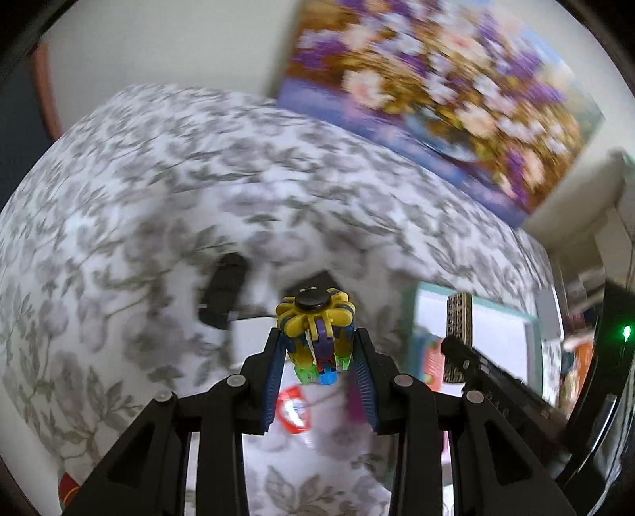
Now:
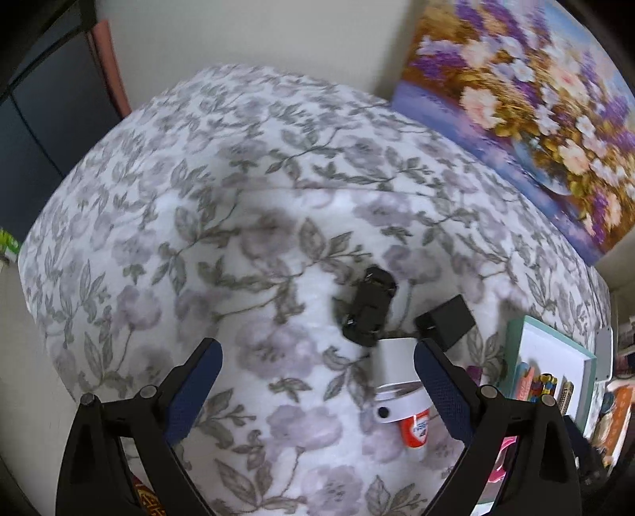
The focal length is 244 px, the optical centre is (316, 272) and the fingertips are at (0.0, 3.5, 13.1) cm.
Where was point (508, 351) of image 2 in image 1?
[406, 324]
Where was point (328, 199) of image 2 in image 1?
[195, 199]
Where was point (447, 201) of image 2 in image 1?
[320, 182]
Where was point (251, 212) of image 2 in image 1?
[132, 221]
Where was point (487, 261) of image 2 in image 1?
[371, 235]
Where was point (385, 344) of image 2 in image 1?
[239, 325]
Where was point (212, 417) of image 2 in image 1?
[110, 410]
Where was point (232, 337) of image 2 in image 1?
[119, 333]
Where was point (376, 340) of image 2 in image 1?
[229, 321]
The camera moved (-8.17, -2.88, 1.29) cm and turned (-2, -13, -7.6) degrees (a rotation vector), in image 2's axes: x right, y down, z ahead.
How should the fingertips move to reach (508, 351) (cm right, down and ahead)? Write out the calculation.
In image 1: (406, 324)
Lens distortion: too large to triangulate
Depth by eye ≈ 20.8 cm
Right of the camera ≈ 22.3 cm
Down from the camera ≈ 9.1 cm
Offset = (right, down, depth) − fingertips = (22.3, 9.1, 20.8) − (0.0, 3.5, 13.1) = (22.3, 5.6, 7.7) cm
Between the fingers? no
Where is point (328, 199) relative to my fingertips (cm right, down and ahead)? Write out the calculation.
In image 1: (195, 199)
Lens distortion: too large to triangulate
Depth by eye ≈ 25.9 cm
Right of the camera ≈ 1.3 cm
Down from the camera ≈ -8.0 cm
Offset = (right, down, depth) − fingertips = (1.3, -8.0, 25.9) − (0.0, 3.5, 13.1) = (1.3, -11.5, 12.8) cm
Between the fingers? no
